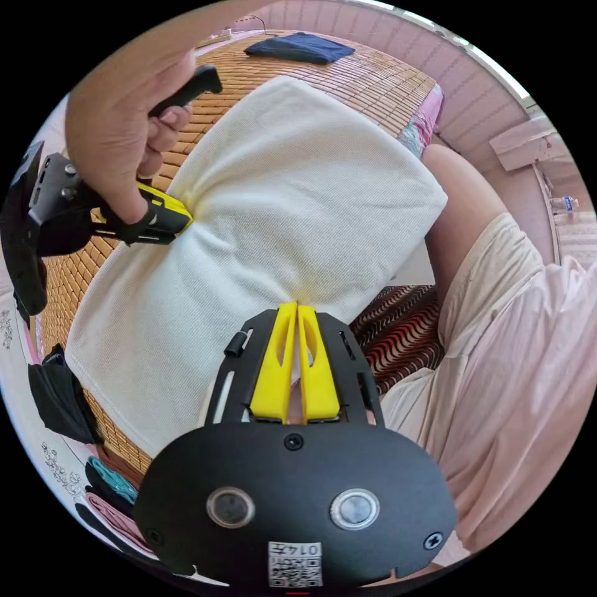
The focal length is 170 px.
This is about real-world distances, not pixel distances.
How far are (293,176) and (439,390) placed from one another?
0.361 metres

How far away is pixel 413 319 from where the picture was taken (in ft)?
1.246

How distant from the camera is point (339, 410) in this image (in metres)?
0.062

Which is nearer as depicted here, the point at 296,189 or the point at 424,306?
the point at 296,189

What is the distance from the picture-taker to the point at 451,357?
209mm

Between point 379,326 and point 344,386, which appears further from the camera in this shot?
point 379,326

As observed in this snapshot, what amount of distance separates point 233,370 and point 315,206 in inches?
6.94

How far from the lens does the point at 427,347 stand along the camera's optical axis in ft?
0.940

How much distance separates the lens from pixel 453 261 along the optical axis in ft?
0.796

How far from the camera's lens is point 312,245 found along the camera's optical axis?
0.554 feet

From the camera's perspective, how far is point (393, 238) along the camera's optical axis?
0.587 feet

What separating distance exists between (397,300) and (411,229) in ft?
1.305

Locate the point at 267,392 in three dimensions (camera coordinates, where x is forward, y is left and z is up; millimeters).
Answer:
(66, 14, -37)

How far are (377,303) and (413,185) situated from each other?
0.470 m

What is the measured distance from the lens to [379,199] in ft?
0.566

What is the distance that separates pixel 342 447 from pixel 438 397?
0.877ft

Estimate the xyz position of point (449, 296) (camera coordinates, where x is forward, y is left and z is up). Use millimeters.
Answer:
(247, -266, 14)

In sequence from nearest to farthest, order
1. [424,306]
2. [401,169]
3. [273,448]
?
[273,448]
[401,169]
[424,306]

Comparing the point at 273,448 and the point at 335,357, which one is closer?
the point at 273,448

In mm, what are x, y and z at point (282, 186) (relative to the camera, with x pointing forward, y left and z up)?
(170, 22, 132)

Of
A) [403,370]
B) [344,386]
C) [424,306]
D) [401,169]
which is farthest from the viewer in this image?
[424,306]

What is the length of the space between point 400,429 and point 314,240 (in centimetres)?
28.5

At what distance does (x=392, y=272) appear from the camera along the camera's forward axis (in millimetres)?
182
